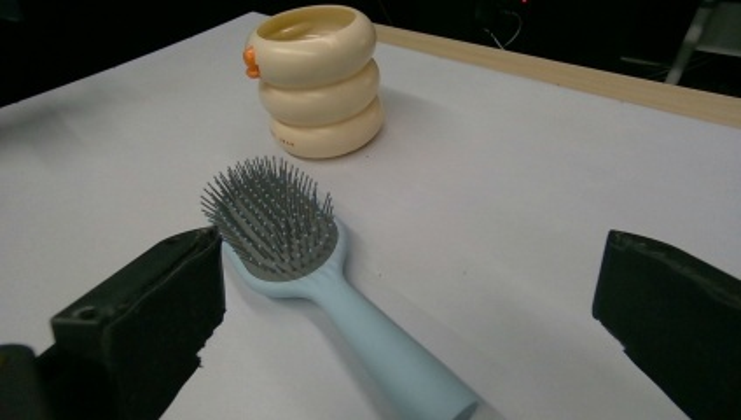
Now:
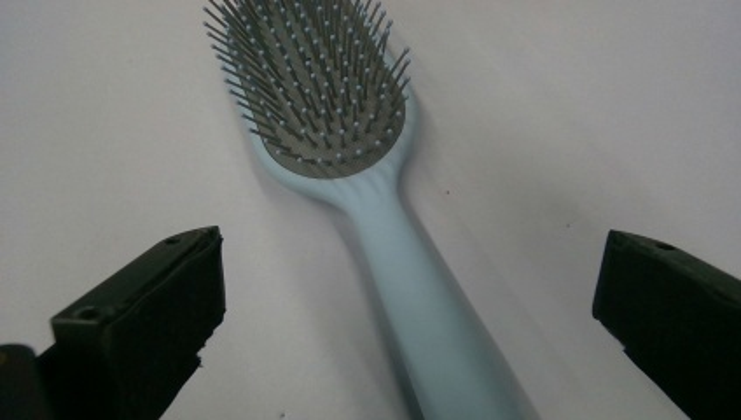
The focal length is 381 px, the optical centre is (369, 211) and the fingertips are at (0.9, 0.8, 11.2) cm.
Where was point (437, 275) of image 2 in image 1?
[386, 321]
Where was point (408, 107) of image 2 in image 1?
[338, 226]
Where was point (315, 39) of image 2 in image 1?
[272, 199]
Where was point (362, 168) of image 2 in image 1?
[316, 267]
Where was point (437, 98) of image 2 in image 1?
[359, 224]
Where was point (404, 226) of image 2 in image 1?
[353, 296]
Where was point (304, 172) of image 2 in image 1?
[277, 279]
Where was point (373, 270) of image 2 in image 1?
[341, 329]
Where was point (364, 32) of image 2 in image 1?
[301, 190]
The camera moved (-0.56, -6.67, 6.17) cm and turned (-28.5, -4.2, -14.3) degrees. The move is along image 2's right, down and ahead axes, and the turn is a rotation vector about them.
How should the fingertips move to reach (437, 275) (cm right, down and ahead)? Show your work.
In image 1: (386, 321)
Lens distortion: small
Without the rotation = (386, 321) rotated by (28.5, 4.2, 14.3) degrees = (410, 134)
Disparity in y = 134 − 275 = -141 px
Pixels from centre = 134 − 211 = -77 px
Depth = (focal length × move down − pixels from centre × move ahead) ÷ disparity = (381 × (-6.67) − (-77) × 6.17) ÷ (-141) = (-2541.27 − (-475.09)) ÷ (-141) = -2066.18 ÷ (-141) = 14.7 cm
Right of the camera = (x − centre x) × depth ÷ focal length = (437 − 369) × 14.7 ÷ 381 = 2.6 cm
Down from the camera = (y − centre y) × depth ÷ focal length = (275 − 211) × 14.7 ÷ 381 = 2.5 cm
Offset = (right, down, depth) − fingertips = (2.6, 2.5, 14.7) − (0.9, 0.8, 11.2) = (1.7, 1.7, 3.5) cm
Between the fingers? no
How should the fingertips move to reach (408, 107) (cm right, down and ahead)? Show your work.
In image 1: (338, 226)
Lens distortion: small
Without the rotation = (338, 226) rotated by (28.5, 4.2, 14.3) degrees = (387, 20)
Disparity in y = 20 − 107 = -87 px
Pixels from centre = 20 − 211 = -191 px
Depth = (focal length × move down − pixels from centre × move ahead) ÷ disparity = (381 × (-6.67) − (-191) × 6.17) ÷ (-87) = (-2541.27 − (-1178.47)) ÷ (-87) = -1362.8 ÷ (-87) = 15.7 cm
Right of the camera = (x − centre x) × depth ÷ focal length = (408 − 369) × 15.7 ÷ 381 = 1.6 cm
Down from the camera = (y − centre y) × depth ÷ focal length = (107 − 211) × 15.7 ÷ 381 = -4.3 cm
Offset = (right, down, depth) − fingertips = (1.6, -4.3, 15.7) − (0.9, 0.8, 11.2) = (0.7, -5.1, 4.5) cm
Between the fingers? no
